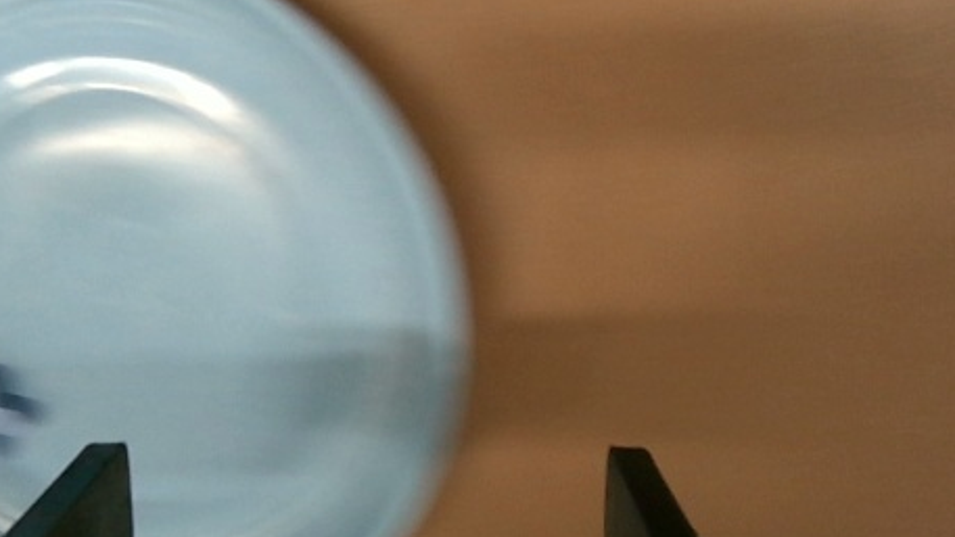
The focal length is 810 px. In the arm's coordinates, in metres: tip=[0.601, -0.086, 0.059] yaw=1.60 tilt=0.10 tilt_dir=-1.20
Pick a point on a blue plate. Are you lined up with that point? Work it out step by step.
Blue plate: at (101, 283)
Where the gripper would land: (396, 403)
Error right in the image ≈ -0.084 m
Error up in the image ≈ 0.028 m
Image right, in the arm's axes = (cos(yaw), sin(yaw)) = (cos(1.60), sin(1.60)) = (-0.029, 1.000)
Image up, in the arm's axes = (-sin(yaw), cos(yaw)) = (-1.000, -0.029)
Move = error right * image right + error up * image up = -0.084 * (-0.029, 1.000) + 0.028 * (-1.000, -0.029) = (-0.026, -0.085) m
Goal = tip + move = (0.601, -0.086) + (-0.026, -0.085) = (0.575, -0.171) m
Distance to move = sqrt((-0.026)^2 + (-0.085)^2) = 0.089 m
Lined up (within 0.02 m)? 0.089 >= 0.02, so no
